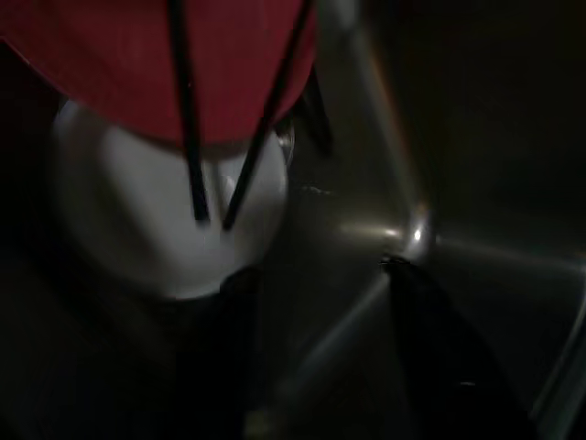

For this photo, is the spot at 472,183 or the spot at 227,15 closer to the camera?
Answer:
the spot at 227,15
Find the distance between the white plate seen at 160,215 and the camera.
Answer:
8.9 inches
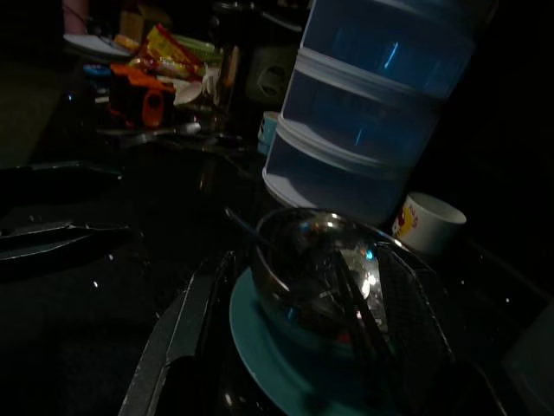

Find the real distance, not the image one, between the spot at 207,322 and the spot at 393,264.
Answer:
2.1 inches
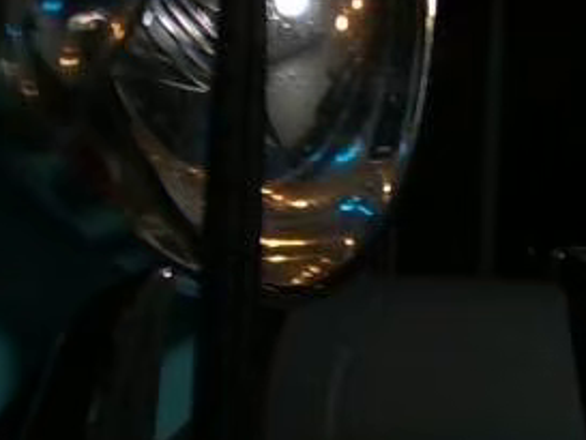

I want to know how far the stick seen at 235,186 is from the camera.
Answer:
4.1 inches
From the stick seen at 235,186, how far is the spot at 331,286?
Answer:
3.7 inches
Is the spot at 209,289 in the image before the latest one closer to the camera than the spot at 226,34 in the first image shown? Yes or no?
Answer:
yes
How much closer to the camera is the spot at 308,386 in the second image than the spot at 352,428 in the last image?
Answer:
3.4 inches
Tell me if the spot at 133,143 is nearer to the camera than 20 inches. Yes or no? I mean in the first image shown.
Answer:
yes
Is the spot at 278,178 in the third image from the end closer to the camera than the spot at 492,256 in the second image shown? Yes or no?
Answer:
yes
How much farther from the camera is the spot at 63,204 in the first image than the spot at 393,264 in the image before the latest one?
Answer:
4.1 inches
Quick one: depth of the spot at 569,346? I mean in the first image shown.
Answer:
11.8 inches
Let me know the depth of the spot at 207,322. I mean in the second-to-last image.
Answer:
3.0 inches
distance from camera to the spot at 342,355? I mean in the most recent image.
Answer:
13.8 inches
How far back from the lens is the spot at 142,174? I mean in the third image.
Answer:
4.9 inches
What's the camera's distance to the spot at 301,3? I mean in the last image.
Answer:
8.2 inches
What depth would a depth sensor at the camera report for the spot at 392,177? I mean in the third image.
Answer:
8.8 inches
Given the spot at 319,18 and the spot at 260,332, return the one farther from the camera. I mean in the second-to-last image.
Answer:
the spot at 319,18
